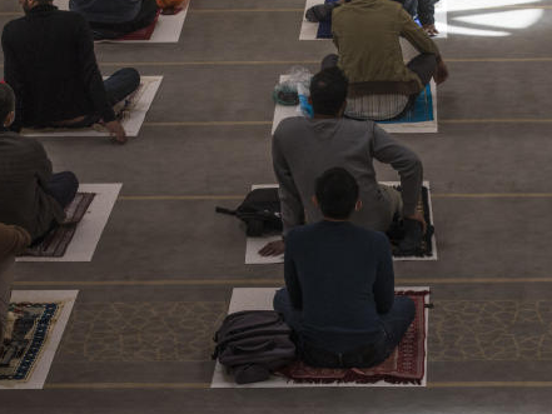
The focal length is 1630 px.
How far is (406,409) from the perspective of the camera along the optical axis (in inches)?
266

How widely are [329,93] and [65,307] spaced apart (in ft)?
5.29

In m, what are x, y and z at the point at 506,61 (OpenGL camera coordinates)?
(1.49, 0.94, -10.53)

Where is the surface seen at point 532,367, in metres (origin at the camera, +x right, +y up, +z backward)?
(1.12, -0.70, -7.08)

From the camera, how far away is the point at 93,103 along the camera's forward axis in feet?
31.2

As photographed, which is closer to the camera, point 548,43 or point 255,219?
point 255,219

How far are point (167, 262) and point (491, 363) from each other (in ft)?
6.13

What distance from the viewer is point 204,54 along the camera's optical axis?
10.8 meters

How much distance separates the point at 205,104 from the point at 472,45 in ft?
6.41

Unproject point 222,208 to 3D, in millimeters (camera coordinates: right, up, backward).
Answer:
(-285, -7, -8631)

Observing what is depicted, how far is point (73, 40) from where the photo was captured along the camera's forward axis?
30.4 ft

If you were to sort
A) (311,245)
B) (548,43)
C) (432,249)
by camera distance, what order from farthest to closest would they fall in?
(548,43) → (432,249) → (311,245)

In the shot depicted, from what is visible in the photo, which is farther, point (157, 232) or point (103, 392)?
point (157, 232)

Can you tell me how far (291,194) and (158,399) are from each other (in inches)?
52.7

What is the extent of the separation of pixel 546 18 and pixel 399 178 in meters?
3.34

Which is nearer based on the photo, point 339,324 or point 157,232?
point 339,324

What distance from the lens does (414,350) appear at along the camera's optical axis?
7.18 m

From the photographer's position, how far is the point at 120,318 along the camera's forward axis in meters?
7.65

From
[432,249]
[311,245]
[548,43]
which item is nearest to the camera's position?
[311,245]

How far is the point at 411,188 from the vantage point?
25.7 feet

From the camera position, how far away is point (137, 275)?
804cm

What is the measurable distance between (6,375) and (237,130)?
2.96 metres

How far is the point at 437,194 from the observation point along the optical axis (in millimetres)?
8760
